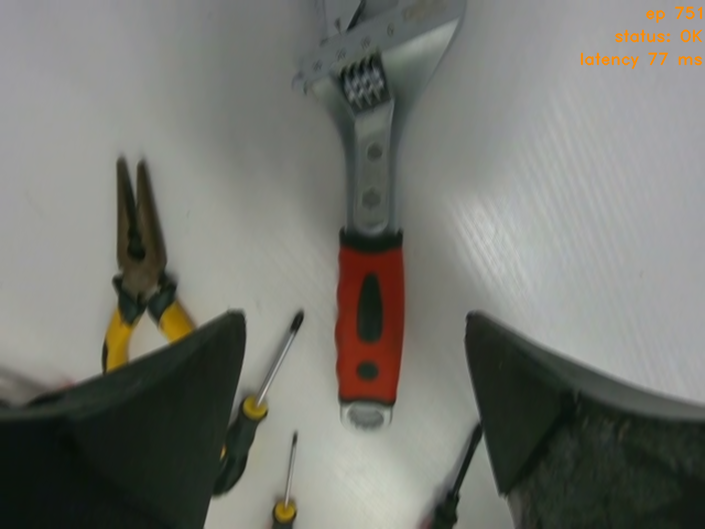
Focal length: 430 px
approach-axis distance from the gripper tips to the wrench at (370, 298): 41 mm
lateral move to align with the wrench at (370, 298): 11 mm right
